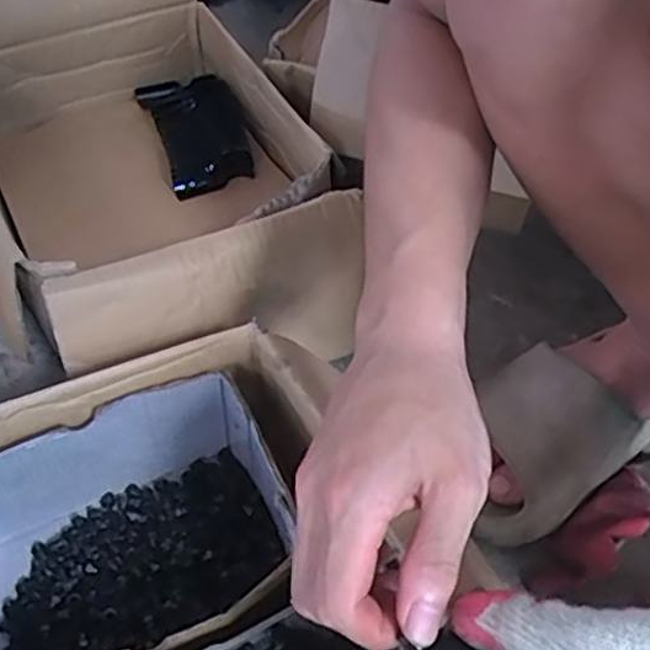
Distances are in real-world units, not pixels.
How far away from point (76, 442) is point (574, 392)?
345mm

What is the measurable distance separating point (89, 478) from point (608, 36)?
0.42m

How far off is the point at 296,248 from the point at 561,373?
0.22 metres

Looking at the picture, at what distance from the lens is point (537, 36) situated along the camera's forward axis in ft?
1.00

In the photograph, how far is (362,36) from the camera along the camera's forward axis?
61.0 cm

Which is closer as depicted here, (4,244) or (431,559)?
(431,559)

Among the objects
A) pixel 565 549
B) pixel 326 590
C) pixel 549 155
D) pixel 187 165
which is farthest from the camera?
pixel 187 165

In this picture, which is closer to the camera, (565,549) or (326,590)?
(326,590)

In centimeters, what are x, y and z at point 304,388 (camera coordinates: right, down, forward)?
(-1.3, 3.9, 45.7)

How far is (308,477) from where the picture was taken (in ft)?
1.05

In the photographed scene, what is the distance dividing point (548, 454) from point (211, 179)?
41.3cm

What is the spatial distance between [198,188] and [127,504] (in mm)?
326

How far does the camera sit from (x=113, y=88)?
2.698 ft

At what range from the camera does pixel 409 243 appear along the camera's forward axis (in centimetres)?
36.4

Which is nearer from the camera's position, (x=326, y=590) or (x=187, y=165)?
(x=326, y=590)

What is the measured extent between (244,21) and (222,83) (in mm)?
281

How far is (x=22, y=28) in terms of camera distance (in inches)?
28.40

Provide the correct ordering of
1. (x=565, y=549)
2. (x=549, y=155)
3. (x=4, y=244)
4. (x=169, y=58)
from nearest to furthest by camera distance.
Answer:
(x=549, y=155), (x=565, y=549), (x=4, y=244), (x=169, y=58)

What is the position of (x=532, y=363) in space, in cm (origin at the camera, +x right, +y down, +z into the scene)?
(16.0, 3.0, 57.2)

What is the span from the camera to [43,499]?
1.662 ft

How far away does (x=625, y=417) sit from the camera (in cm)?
52.1

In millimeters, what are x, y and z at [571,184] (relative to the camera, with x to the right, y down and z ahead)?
(128, -73, 381)

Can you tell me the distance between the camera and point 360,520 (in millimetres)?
295
